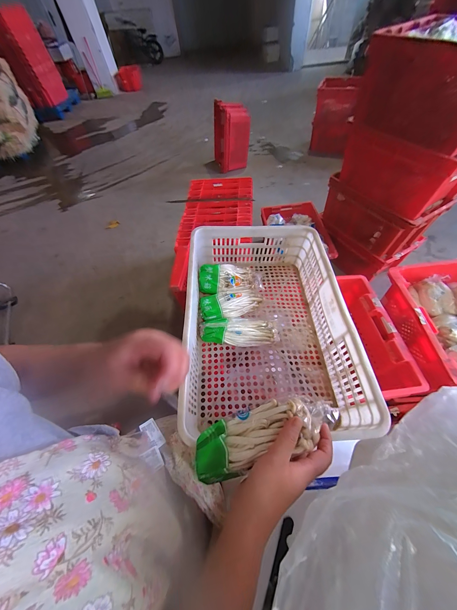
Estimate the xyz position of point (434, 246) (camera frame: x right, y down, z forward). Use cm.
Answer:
(166.2, -46.9, 175.1)

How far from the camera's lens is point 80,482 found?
16.9 cm

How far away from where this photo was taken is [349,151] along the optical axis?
1254mm

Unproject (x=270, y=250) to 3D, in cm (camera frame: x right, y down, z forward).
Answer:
(14.9, -19.5, 77.9)

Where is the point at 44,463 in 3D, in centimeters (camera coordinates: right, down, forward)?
(-13.8, 11.9, 16.4)

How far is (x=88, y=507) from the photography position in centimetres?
16.0

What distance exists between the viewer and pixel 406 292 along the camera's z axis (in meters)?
0.735

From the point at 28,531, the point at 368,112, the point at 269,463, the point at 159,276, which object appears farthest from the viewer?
the point at 159,276

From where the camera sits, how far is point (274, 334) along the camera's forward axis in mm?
585

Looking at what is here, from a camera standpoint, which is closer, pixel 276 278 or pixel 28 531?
pixel 28 531

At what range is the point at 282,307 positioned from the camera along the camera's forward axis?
2.367 feet

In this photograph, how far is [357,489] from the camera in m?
0.146

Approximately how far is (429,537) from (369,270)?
5.435 feet

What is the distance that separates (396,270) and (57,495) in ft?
3.259

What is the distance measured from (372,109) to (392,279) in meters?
0.903

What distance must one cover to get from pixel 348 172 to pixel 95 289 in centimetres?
221.3

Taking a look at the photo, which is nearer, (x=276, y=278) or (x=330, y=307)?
(x=330, y=307)

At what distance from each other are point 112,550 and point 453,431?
0.258 metres

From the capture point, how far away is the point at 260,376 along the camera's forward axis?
1.948 feet

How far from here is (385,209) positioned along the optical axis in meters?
1.239

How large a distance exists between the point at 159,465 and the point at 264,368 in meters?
0.352

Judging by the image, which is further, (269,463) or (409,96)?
(409,96)

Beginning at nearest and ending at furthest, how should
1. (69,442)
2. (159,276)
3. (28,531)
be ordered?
(28,531), (69,442), (159,276)
